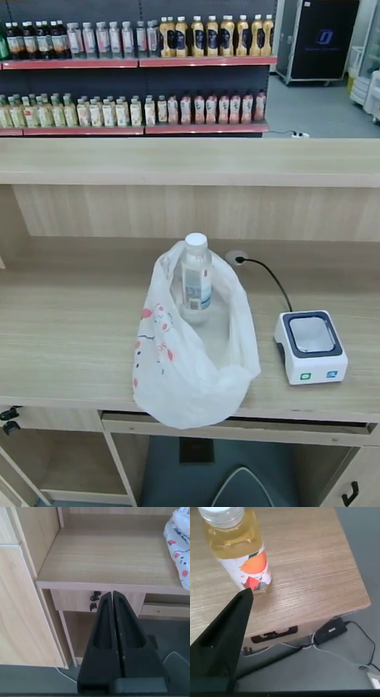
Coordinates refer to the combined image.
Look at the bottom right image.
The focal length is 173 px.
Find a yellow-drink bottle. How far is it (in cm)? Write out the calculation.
Position in the image: (235, 550)
Endpoints: (212, 553), (262, 539)
Span in pixels = sqrt((262 - 212)^2 + (553 - 539)^2) = 52 px
True span ≈ 5.8 cm
Distance from the camera = focal length * true span / span in pixels = 173 * 5.8 / 52 = 19.3 cm
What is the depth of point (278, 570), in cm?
34.6
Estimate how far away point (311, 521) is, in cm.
39.1
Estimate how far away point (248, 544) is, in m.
0.193
